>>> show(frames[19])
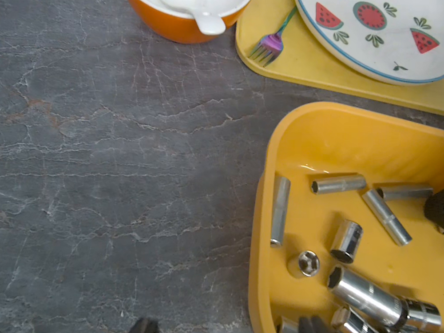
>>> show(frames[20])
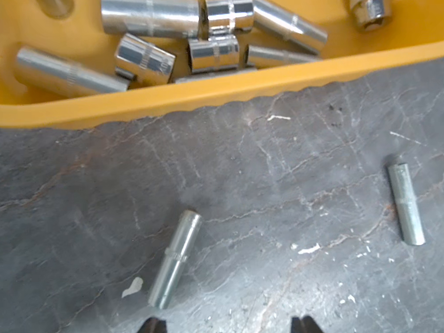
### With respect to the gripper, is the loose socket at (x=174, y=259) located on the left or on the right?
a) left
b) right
a)

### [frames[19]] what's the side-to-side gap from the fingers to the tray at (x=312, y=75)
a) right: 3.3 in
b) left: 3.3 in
a)

